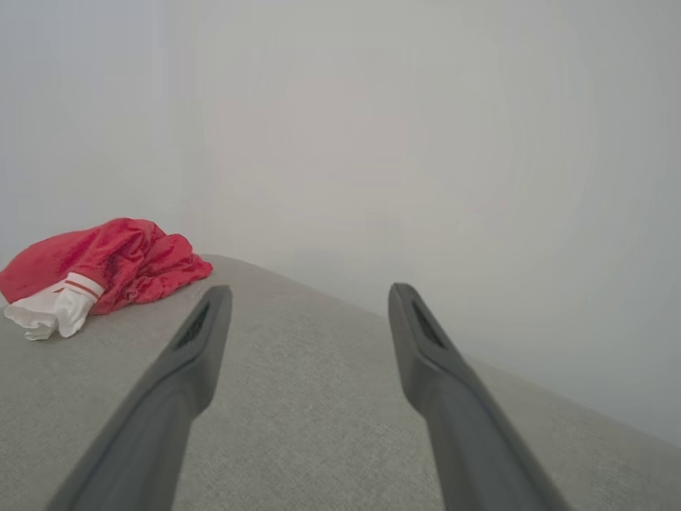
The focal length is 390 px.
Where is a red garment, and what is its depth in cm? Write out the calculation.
Position in the image: (140, 262)
Edge pixels: (91, 229), (114, 309)
Apparent span = sqrt((114 - 91)^2 + (309 - 229)^2) = 83 px
Physical span ≈ 10.0 cm
Depth = focal length * physical span / apparent span = 390 * 10.0 / 83 = 47.0 cm
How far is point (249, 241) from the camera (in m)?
0.828
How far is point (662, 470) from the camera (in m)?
0.287
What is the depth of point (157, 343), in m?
0.397
